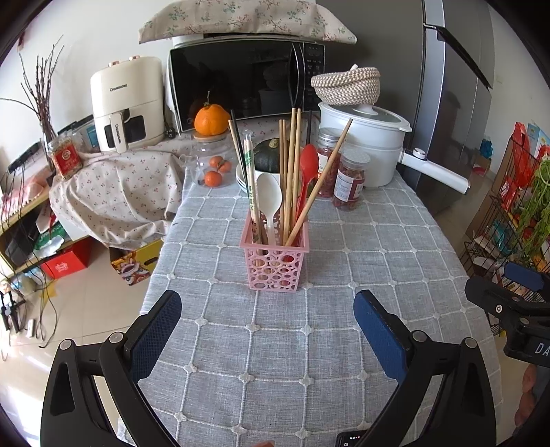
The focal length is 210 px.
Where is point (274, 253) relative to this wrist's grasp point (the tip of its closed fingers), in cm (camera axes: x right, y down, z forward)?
(0.7, -1.1, 10.9)

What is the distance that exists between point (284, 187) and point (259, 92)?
1.390 feet

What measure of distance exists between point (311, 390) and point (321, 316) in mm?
104

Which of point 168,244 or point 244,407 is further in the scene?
point 168,244

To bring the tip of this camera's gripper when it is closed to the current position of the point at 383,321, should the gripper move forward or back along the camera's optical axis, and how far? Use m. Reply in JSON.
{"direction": "back", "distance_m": 0.055}

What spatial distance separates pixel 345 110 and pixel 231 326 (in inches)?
19.42

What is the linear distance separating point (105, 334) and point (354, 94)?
3.283ft

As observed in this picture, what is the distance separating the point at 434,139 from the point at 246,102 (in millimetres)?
574

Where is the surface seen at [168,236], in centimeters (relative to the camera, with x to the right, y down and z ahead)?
(-19.9, 0.8, 38.5)

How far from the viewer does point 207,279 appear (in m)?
0.314

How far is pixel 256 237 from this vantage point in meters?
0.273

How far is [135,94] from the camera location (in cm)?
40.0

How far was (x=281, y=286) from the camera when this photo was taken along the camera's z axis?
29.3cm

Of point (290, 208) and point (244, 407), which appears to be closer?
point (244, 407)

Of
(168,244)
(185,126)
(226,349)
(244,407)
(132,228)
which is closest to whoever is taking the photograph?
(244,407)

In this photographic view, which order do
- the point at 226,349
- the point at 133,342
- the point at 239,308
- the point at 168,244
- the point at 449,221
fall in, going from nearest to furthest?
the point at 133,342, the point at 226,349, the point at 239,308, the point at 168,244, the point at 449,221

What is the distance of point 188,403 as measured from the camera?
0.176 metres

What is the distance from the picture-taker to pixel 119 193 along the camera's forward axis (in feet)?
1.615

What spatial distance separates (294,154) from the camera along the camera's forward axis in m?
0.249

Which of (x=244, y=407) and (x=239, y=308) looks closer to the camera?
(x=244, y=407)

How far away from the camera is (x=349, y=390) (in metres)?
0.187

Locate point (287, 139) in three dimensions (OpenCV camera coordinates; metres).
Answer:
(0.024, -0.121, 0.256)

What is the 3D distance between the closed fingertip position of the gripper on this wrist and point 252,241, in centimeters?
14.1

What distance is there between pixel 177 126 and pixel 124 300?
0.610m

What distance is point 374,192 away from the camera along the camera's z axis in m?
0.474

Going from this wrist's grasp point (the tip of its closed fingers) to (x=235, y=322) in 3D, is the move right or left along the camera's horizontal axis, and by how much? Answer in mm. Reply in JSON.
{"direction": "left", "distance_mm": 45}

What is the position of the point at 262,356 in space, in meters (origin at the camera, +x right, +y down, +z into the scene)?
(-0.008, 0.154, 0.229)
